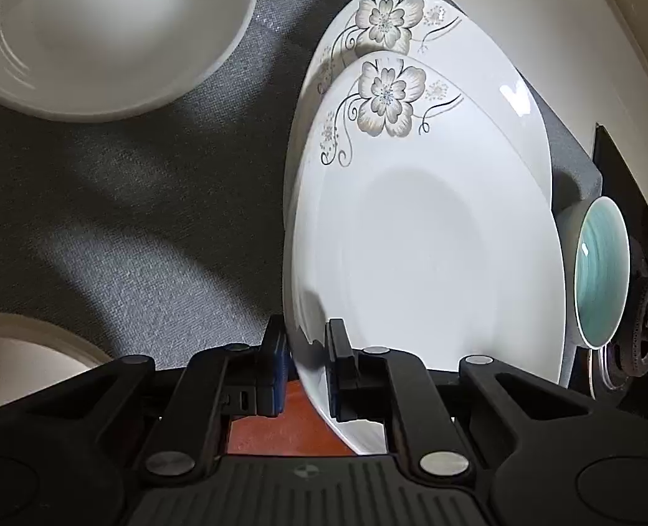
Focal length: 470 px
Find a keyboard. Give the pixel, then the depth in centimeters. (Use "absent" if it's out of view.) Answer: absent
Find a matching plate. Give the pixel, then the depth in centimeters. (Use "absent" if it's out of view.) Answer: (487, 94), 25.1 cm
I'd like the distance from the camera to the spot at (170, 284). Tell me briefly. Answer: About 18.5 cm.
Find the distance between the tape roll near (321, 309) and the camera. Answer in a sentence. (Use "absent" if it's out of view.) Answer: absent
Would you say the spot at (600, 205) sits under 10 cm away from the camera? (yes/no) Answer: no
